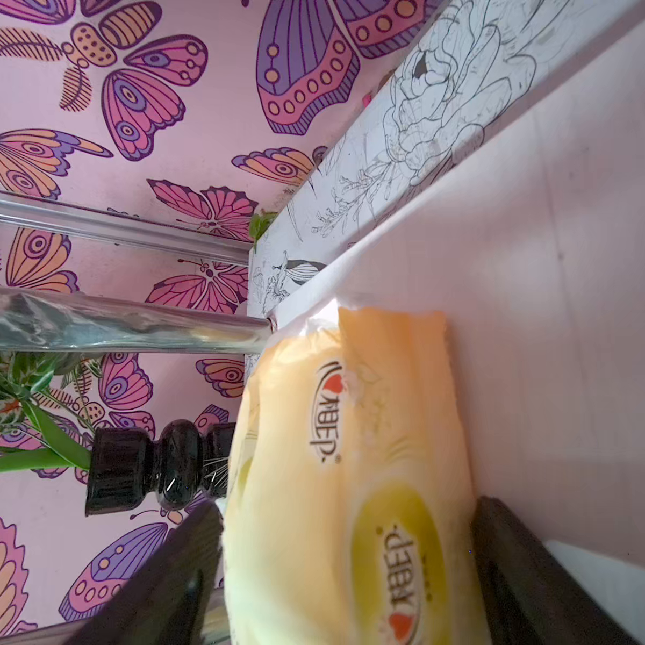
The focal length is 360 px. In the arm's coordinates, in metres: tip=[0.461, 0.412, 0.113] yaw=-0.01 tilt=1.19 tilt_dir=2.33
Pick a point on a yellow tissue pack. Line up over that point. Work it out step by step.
Yellow tissue pack: at (351, 560)
Going straight down, the gripper lands at: (449, 508)
Error right in the image ≈ 0.013 m (as if seen from straight overhead; perspective puts the point's pixel left of the landing spot)
Error up in the image ≈ -0.003 m
Image right, in the arm's axes = (cos(yaw), sin(yaw)) = (cos(-0.01), sin(-0.01)) = (1.000, -0.010)
Image up, in the arm's axes = (-sin(yaw), cos(yaw)) = (0.010, 1.000)
Move = error right * image right + error up * image up = 0.013 * (1.000, -0.010) + (-0.003) * (0.010, 1.000) = (0.013, -0.003) m
Target = tip + move = (0.461, 0.412) + (0.013, -0.003) = (0.474, 0.409) m
Length of the move = sqrt(0.013^2 + (-0.003)^2) = 0.013 m
Lined up before the move (within 0.02 m)? 0.013 < 0.02, so yes
